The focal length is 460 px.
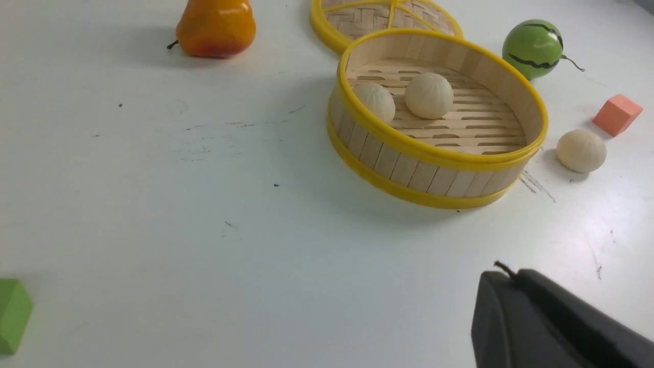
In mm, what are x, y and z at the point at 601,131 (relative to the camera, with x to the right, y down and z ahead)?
(350, -75, 598)

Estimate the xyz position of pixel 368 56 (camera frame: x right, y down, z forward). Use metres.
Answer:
(0.044, -0.153, 0.532)

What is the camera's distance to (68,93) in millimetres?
454

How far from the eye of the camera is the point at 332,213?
414 mm

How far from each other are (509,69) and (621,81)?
1.014 ft

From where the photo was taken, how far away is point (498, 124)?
510 millimetres

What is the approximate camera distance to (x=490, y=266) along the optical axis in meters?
0.409

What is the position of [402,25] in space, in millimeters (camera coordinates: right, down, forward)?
(96, -218, 616)

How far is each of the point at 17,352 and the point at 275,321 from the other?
0.535 ft

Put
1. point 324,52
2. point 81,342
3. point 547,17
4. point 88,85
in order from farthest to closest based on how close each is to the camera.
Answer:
1. point 547,17
2. point 324,52
3. point 88,85
4. point 81,342

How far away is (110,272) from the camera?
337 mm

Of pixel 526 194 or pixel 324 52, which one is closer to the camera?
pixel 526 194

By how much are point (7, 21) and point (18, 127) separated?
183 millimetres

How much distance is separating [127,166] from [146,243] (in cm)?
8.6

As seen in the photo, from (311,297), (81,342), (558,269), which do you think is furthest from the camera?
(558,269)

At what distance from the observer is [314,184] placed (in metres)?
0.435

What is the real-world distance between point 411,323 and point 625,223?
28.9 centimetres

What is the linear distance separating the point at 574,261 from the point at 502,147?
130 millimetres

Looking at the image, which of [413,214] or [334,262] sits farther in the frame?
[413,214]

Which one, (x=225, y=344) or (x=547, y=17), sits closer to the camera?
(x=225, y=344)

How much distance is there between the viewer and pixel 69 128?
16.69 inches

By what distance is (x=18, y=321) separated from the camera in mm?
288

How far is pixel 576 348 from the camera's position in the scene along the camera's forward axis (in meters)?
0.087
